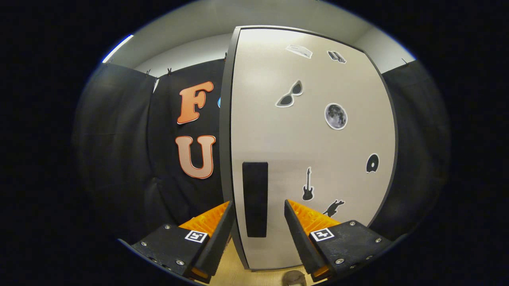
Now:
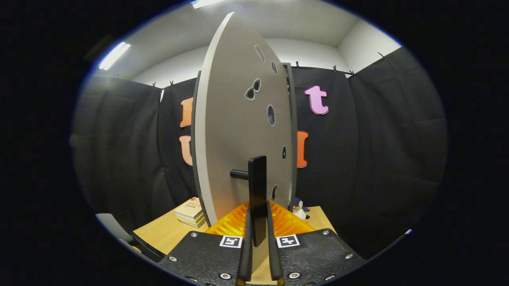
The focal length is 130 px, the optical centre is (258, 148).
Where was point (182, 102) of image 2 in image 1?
[181, 92]
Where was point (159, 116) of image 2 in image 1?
[151, 109]
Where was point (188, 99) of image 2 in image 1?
[189, 89]
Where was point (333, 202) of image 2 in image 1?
hidden
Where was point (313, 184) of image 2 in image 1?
hidden
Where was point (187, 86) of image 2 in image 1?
[189, 74]
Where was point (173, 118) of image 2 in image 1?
[169, 113]
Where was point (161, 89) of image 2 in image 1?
[156, 79]
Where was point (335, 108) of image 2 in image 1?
hidden
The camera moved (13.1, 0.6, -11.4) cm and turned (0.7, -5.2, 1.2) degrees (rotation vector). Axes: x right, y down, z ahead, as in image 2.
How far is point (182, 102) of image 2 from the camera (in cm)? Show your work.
Match in image 1: (181, 92)
Lens distortion: too large to triangulate
Depth by eye ≈ 87.1 cm
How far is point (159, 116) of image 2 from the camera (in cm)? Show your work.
Match in image 1: (151, 109)
Lens distortion: too large to triangulate
Depth by eye ≈ 90.5 cm
